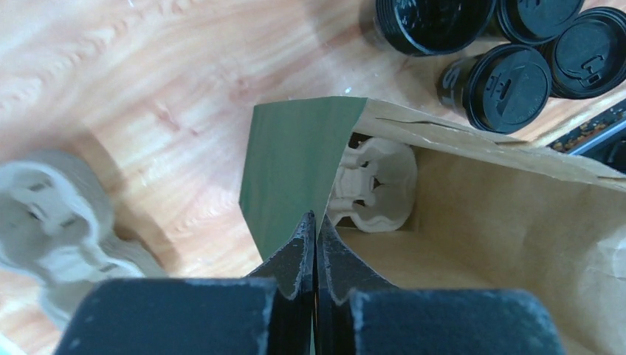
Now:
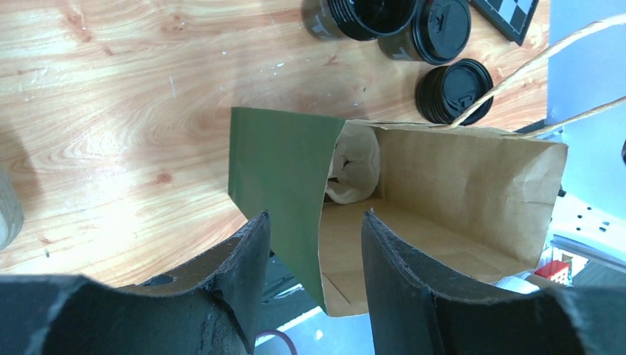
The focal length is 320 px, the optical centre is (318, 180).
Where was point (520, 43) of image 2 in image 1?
out of view
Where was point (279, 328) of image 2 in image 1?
hidden
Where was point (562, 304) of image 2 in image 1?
on the gripper
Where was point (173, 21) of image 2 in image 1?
[239, 87]
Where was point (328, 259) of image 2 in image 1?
hidden
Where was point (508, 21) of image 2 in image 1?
out of view
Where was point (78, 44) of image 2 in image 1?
[171, 134]
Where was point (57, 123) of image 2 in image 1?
[175, 202]
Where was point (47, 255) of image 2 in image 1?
hidden
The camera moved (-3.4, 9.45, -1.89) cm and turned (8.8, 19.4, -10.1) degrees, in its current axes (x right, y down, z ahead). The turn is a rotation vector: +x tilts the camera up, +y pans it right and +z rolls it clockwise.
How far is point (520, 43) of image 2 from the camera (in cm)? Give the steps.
Same point in image 1: out of view, so can't triangulate
Depth ~ 57.1 cm
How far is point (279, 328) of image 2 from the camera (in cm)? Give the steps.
Same point in image 1: hidden, so can't triangulate
Depth ~ 48.6 cm
